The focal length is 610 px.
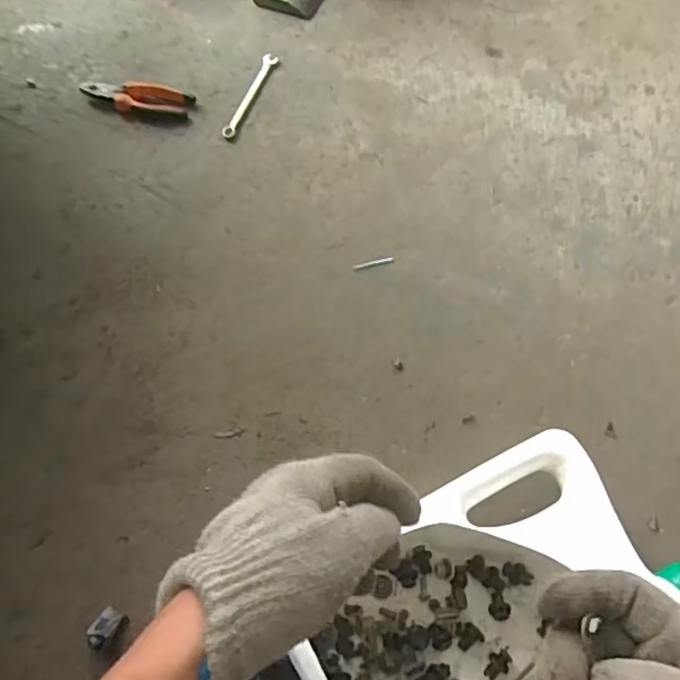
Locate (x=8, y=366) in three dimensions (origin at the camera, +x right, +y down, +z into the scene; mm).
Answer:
(-365, 30, 672)

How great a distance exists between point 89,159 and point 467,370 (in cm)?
56.9

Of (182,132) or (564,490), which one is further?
(182,132)

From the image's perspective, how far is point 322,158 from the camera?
76.8 centimetres

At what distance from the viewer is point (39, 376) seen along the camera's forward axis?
66.5 cm

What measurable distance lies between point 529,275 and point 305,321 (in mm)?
255

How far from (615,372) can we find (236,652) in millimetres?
512

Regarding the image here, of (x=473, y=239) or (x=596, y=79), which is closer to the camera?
(x=473, y=239)

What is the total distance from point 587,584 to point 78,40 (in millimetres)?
963

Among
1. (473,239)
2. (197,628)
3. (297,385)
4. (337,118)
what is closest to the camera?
(197,628)

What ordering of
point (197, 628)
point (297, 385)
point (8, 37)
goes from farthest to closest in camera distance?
point (8, 37) > point (297, 385) > point (197, 628)

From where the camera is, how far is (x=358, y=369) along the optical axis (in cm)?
64.2

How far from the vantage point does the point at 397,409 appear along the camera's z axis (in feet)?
2.050

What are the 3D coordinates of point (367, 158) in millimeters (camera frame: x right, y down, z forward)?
(35, -227, 766)

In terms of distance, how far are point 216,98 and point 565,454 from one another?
0.626m

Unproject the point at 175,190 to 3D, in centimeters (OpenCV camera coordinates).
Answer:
(-20.9, -19.1, 77.8)

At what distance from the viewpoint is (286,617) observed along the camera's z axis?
0.249 m

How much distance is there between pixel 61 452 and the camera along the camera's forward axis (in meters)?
0.622

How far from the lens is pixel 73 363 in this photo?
2.201ft

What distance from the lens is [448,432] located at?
610mm

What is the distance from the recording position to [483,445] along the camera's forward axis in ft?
1.984

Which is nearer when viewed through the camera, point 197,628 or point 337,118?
point 197,628

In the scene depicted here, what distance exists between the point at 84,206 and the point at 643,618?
2.442 feet
